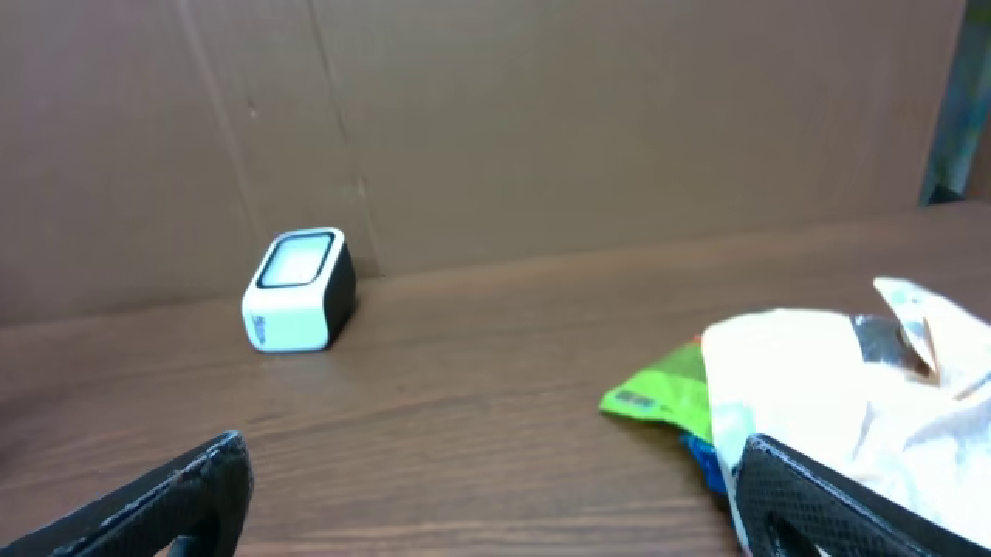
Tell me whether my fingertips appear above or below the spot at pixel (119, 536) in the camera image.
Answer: above
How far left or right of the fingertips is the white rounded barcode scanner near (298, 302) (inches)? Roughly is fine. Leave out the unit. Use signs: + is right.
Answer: -8
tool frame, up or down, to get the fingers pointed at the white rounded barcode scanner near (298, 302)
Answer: down
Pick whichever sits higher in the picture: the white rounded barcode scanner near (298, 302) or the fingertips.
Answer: the white rounded barcode scanner near (298, 302)
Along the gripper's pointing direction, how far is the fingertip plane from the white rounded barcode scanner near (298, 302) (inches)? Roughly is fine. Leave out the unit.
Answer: 14
